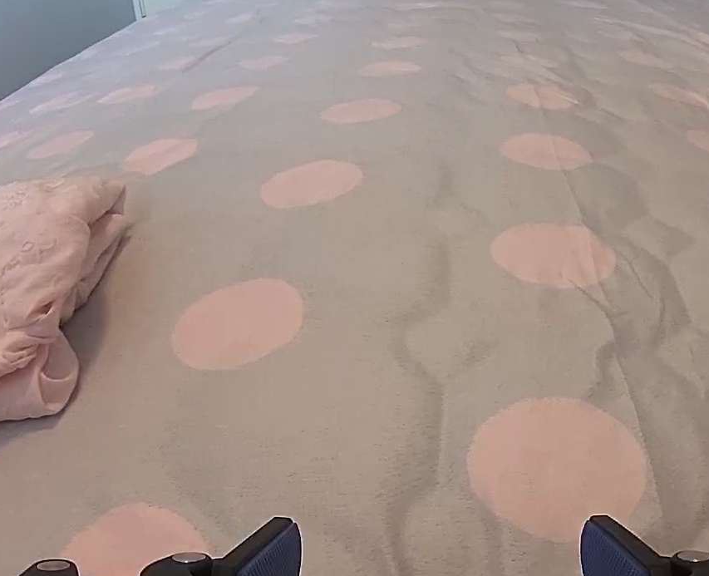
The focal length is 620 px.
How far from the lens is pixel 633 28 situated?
0.850 m

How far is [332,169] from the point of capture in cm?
43.4

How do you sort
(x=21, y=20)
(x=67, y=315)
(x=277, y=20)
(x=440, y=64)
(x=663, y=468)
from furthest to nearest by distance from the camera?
1. (x=21, y=20)
2. (x=277, y=20)
3. (x=440, y=64)
4. (x=67, y=315)
5. (x=663, y=468)

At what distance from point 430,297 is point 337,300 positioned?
46 mm

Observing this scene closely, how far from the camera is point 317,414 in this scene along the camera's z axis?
24.9 cm

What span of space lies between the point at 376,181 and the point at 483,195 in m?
0.072

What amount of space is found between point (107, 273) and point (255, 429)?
16.9 centimetres

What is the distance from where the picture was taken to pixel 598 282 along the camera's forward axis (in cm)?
29.7

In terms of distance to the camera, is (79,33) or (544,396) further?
(79,33)

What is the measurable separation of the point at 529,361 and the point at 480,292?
5.3 centimetres

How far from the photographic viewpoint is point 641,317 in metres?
0.273

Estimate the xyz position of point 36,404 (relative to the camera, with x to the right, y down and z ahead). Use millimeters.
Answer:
(-149, 48, 260)

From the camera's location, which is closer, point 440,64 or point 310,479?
point 310,479

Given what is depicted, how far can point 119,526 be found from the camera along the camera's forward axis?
0.688 ft

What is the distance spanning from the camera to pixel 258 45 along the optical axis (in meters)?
0.825

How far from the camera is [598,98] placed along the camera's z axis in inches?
21.58

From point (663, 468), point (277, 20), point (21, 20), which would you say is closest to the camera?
point (663, 468)

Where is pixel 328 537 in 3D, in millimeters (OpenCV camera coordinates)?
(-10, 85, 203)

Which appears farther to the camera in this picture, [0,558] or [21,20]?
[21,20]

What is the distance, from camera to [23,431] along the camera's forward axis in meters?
0.262

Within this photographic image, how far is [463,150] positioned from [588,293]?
18.9 centimetres

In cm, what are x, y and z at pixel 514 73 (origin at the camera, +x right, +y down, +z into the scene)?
(16.1, -23.0, 62.0)

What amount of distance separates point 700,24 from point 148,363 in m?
1.084
